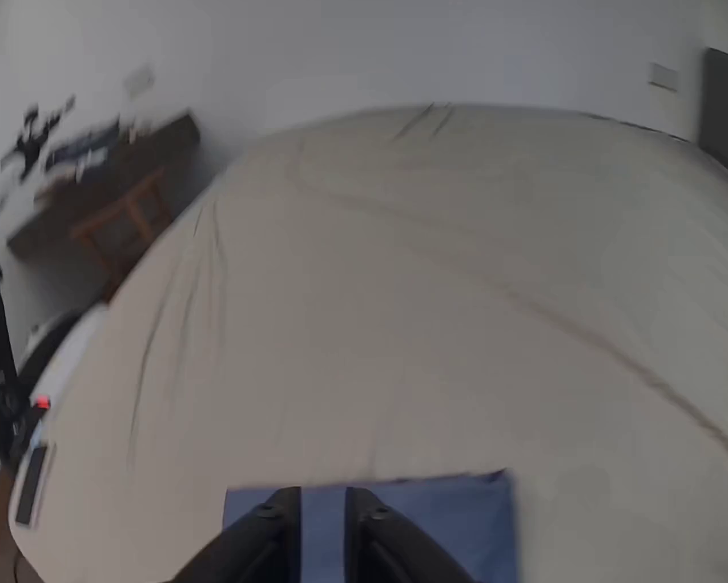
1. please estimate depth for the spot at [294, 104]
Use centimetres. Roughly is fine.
I'd estimate 115 centimetres.
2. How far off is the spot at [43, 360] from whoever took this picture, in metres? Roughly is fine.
About 0.77 metres from the camera.
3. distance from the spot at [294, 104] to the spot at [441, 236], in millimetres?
Best guess: 1012 millimetres.
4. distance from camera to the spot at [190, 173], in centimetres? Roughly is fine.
Roughly 136 centimetres from the viewpoint.
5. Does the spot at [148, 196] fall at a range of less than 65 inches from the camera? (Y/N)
Y.
